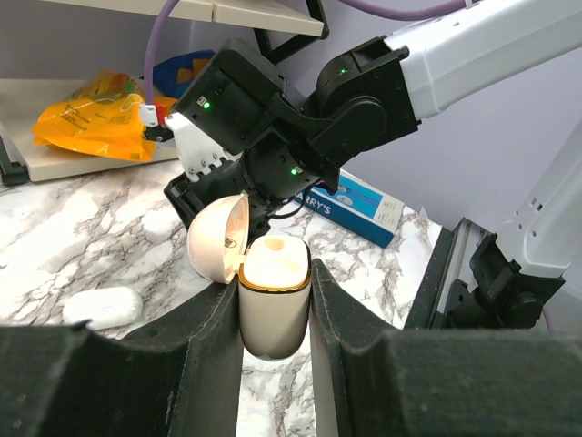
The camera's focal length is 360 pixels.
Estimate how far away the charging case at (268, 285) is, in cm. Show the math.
Real size ≈ 5.1 cm
Edge pixels: (214, 202), (303, 337)
Size in the image = sqrt((303 - 214)^2 + (337 - 202)^2) = 162 px
Distance = focal length * real size / size in the image = 360 * 5.1 / 162 = 11.3 cm
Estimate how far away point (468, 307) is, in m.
0.454
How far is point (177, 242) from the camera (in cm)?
44.7
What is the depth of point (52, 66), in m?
0.600
